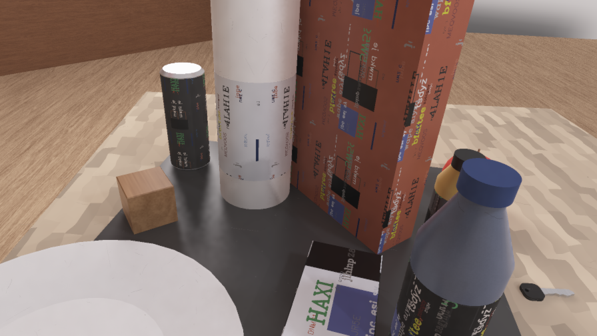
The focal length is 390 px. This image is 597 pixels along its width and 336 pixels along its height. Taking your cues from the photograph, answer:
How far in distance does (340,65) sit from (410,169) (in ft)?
0.395

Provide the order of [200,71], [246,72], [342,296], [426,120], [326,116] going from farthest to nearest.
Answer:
[200,71] > [326,116] > [246,72] > [426,120] > [342,296]

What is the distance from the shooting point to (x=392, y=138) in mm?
349

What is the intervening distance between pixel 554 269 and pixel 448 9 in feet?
0.976

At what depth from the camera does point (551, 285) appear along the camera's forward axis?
39.1 centimetres

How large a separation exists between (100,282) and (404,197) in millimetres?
293

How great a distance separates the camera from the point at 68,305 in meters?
0.330

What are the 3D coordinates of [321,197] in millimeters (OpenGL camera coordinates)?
(27, -35, -466)

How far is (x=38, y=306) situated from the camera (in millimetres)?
326

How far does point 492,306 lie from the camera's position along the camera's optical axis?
229 mm

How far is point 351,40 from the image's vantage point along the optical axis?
358 mm

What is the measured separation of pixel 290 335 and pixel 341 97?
0.224 meters

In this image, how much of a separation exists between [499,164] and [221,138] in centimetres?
29.5

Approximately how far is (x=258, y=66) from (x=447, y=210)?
0.758 ft

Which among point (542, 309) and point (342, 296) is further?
point (542, 309)

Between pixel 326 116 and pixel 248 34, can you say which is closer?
pixel 248 34

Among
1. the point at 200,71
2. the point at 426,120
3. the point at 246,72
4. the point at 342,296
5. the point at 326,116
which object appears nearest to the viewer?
the point at 342,296

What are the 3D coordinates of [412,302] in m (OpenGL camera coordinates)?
(0.072, -0.085, -0.248)

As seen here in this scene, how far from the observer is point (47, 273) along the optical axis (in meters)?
0.346

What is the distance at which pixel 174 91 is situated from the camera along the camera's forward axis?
1.535 feet

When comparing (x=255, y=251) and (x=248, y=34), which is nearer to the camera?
(x=248, y=34)

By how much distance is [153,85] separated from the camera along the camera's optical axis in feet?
8.325

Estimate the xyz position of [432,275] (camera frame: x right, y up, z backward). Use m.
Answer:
(0.078, -0.062, -0.226)
